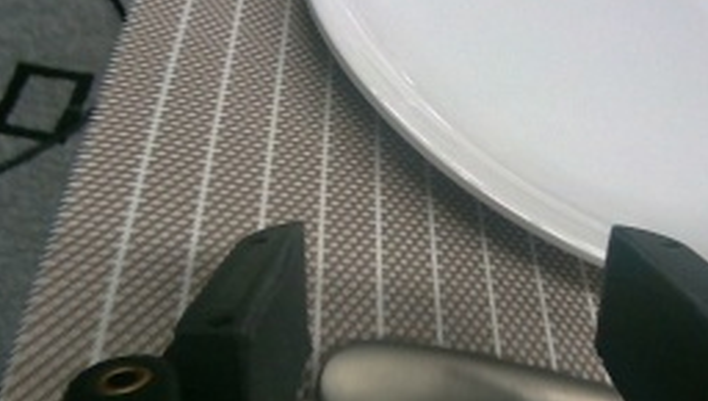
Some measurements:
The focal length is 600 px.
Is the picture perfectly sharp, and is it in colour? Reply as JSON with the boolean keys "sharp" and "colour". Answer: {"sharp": false, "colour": true}
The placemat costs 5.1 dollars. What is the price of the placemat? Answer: 5.1 dollars
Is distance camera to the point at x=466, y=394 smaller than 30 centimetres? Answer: Yep
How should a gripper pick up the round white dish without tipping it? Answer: grip the rim and keep it level
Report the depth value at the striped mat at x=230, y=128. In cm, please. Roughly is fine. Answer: 14 centimetres
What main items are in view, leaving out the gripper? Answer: white plate, striped placemat, smooth metallic object
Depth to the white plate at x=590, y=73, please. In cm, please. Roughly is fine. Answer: 19 centimetres
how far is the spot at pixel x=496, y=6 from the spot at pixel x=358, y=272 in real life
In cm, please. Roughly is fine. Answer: 12 centimetres
